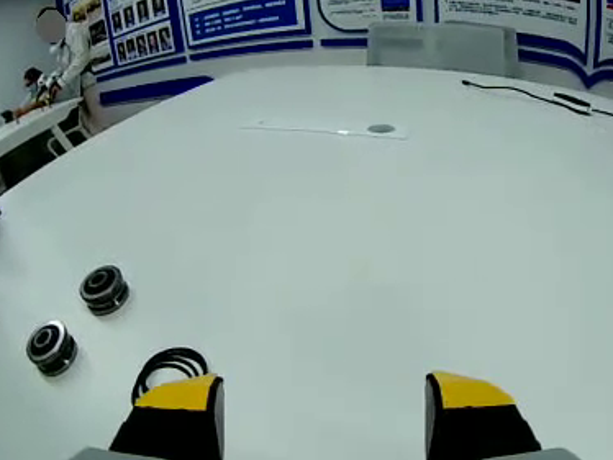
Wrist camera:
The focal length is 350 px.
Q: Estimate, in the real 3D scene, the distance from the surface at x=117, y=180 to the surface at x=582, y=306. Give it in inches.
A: about 22 in
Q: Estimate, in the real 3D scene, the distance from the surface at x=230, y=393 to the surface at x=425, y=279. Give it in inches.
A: about 6 in
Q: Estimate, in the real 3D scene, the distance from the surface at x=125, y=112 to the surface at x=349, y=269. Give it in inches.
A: about 150 in
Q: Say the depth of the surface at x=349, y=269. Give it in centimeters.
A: about 26 cm
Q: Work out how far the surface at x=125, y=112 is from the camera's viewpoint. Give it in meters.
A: about 3.23 m
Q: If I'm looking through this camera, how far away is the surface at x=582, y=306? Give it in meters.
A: about 0.18 m
